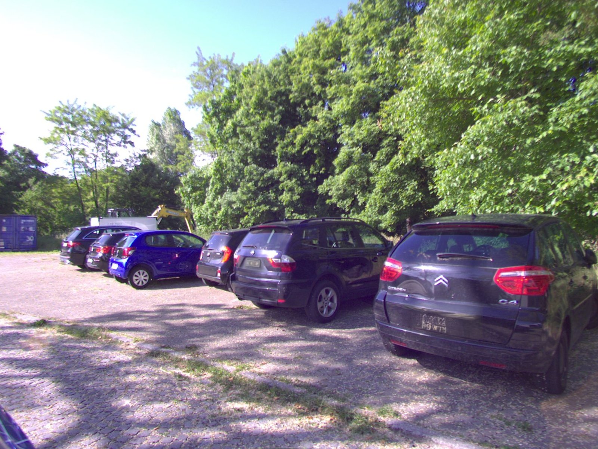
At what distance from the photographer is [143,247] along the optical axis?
9.51 meters

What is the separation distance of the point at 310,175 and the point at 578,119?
19.1m

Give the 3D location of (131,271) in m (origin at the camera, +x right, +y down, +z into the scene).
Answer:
(-4.29, 1.17, 9.41)

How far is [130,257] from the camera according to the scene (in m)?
9.22

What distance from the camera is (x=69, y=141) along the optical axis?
4069 cm

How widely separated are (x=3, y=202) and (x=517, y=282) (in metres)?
47.5

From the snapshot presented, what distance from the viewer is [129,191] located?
41313mm

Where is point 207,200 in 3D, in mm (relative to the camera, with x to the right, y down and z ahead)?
(-7649, -1979, 31015)

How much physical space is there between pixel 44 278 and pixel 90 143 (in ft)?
114

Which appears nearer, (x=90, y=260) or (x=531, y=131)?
(x=531, y=131)

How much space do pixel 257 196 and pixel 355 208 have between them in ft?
22.9

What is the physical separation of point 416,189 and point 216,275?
11.8 m

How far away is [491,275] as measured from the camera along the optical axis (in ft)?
11.0

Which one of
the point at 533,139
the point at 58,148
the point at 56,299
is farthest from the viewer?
the point at 58,148

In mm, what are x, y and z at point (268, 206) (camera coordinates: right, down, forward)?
(-2052, -1180, 25038)

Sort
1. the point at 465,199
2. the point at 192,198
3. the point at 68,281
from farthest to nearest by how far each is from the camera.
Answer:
the point at 192,198, the point at 465,199, the point at 68,281

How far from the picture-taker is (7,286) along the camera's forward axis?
34.1ft

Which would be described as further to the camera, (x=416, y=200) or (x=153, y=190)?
(x=153, y=190)

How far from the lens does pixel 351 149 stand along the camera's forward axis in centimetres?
2350

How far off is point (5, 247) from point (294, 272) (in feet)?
92.7

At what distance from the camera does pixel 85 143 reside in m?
45.1

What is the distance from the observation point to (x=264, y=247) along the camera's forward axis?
5.99 m

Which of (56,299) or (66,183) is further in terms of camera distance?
(66,183)
